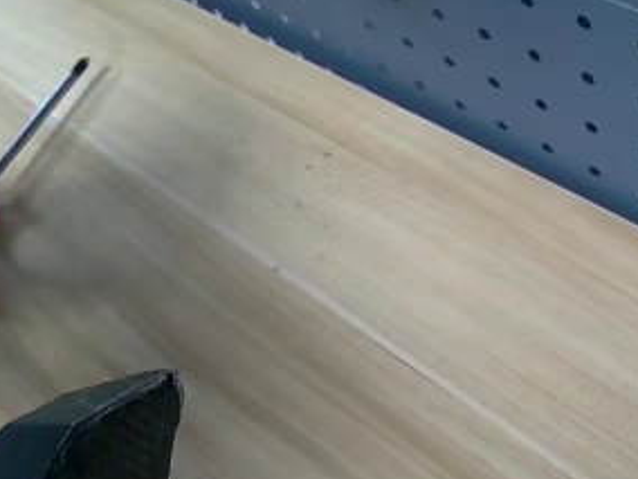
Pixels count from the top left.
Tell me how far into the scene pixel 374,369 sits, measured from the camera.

33.0 centimeters

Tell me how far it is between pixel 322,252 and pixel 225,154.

8.4 centimeters

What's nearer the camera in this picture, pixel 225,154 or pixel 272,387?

pixel 272,387

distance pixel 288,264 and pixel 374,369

6.7 centimeters

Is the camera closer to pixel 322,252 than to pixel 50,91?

yes

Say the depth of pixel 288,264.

37.4 centimeters

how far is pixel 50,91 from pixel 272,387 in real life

24.3 centimeters

